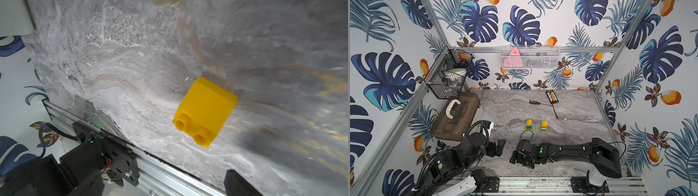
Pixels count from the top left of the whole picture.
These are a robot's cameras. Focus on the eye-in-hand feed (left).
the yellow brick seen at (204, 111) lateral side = right
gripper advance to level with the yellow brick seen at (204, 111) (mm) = 17
